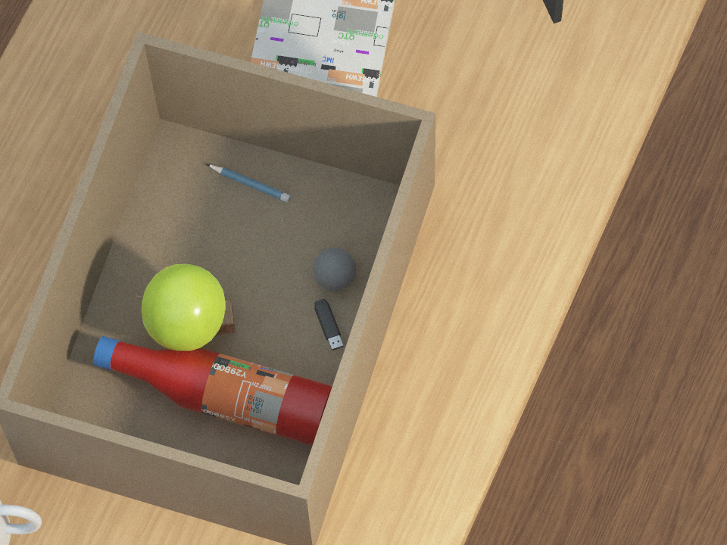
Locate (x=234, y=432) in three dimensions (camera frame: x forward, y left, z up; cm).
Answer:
(255.9, 12.5, -15.5)

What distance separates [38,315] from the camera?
2.43 meters

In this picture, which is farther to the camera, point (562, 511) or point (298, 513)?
point (562, 511)

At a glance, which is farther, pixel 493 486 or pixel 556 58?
pixel 493 486

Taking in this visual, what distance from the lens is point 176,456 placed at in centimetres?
237.5

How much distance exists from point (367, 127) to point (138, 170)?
0.848 feet

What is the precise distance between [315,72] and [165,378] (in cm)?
37.7

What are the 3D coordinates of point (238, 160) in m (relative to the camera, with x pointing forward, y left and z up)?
(2.669, 0.127, 0.113)

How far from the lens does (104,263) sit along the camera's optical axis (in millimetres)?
2628

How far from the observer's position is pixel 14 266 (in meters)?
2.63

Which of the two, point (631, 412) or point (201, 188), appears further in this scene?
point (631, 412)

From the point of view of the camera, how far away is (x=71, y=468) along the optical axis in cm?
250.5

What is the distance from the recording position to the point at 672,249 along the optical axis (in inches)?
141.79

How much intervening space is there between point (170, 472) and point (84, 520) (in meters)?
0.16

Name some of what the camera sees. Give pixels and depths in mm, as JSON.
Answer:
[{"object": "USB stick", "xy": [328, 324], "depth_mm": 2592}, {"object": "pen", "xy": [251, 183], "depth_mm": 2650}]

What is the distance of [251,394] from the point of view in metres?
2.51

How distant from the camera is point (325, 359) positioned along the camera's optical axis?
8.484 ft

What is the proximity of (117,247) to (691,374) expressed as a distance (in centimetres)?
114.1
